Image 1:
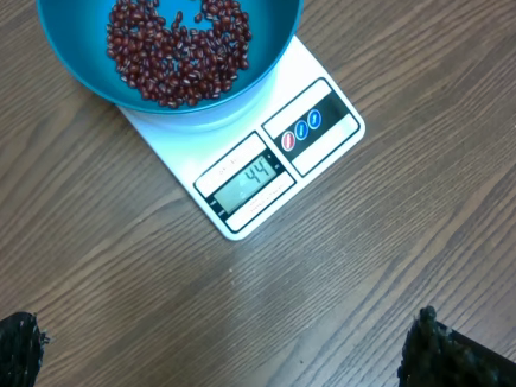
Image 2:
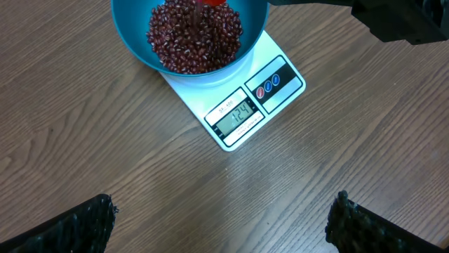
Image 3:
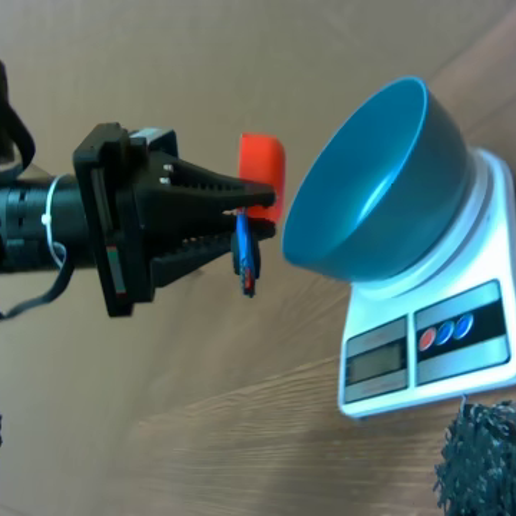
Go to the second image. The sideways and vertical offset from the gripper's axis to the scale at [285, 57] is 84mm to the right and 19mm up.
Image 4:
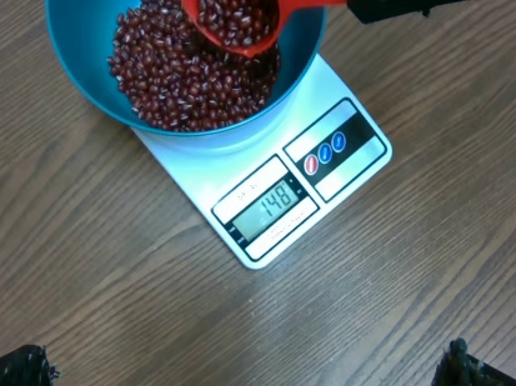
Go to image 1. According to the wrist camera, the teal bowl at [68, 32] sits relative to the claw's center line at 59mm up.
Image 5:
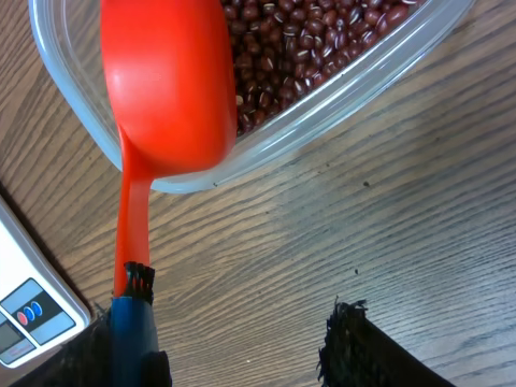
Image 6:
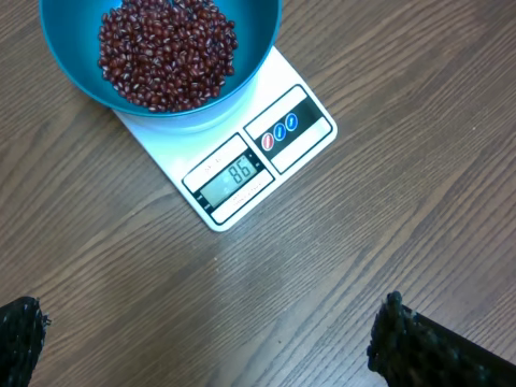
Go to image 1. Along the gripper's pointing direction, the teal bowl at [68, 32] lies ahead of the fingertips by 208mm.
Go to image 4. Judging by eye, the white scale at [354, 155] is 321mm from the camera.
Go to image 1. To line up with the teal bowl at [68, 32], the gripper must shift left.
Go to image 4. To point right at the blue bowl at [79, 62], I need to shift 105mm to the left and 53mm up.
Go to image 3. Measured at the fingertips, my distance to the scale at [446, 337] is 247mm.
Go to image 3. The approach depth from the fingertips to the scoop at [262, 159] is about 216mm.
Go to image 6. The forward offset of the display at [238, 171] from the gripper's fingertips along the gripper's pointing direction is 222mm.
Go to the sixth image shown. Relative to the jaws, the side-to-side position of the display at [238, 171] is 22mm to the right.
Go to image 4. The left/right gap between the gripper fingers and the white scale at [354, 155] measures 83mm to the right.
